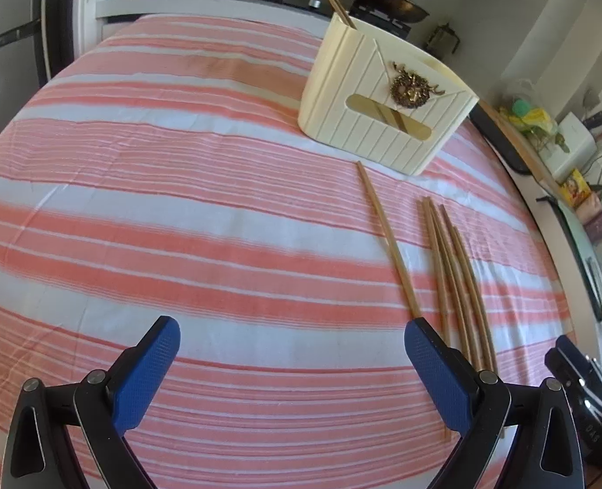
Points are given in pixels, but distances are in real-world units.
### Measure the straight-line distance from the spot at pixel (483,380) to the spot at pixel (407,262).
161 mm

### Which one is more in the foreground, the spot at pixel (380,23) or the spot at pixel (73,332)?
The spot at pixel (73,332)

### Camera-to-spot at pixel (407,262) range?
218 mm

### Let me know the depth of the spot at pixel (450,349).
80 mm

